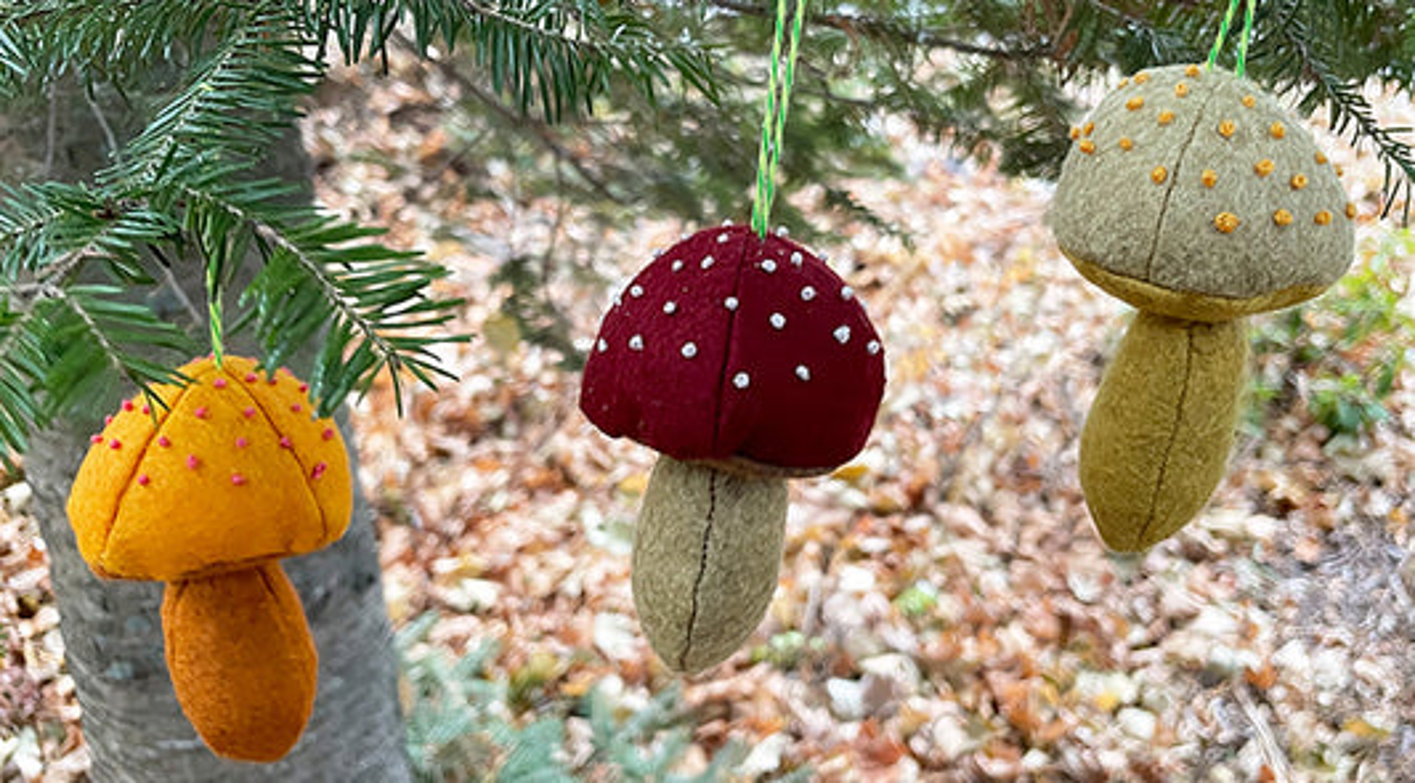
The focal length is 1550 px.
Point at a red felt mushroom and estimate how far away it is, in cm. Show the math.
Pixel: (728, 418)
Opposite edges: (686, 667), (755, 237)
Size in pixels = √((755 − 686)² + (667 − 237)²) = 436 px
Real size ≈ 9.1 cm
Depth = focal length × real size / size in pixels = 1550 × 9.1 / 436 = 32.4 cm
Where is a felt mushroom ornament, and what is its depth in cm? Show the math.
Pixel: (1190, 274)
Opposite edges: (1137, 550), (1222, 72)
Size in pixels = √((1222 − 1137)² + (550 − 72)²) = 485 px
Real size ≈ 10.4 cm
Depth = focal length × real size / size in pixels = 1550 × 10.4 / 485 = 33.2 cm
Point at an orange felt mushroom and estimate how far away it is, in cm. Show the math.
Pixel: (224, 537)
Opposite edges: (197, 362), (256, 760)
Size in pixels = √((256 − 197)² + (760 − 362)²) = 402 px
Real size ≈ 8.9 cm
Depth = focal length × real size / size in pixels = 1550 × 8.9 / 402 = 34.3 cm
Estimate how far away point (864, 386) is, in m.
0.33
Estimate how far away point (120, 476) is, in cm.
33.8
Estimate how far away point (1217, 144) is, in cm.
32.5
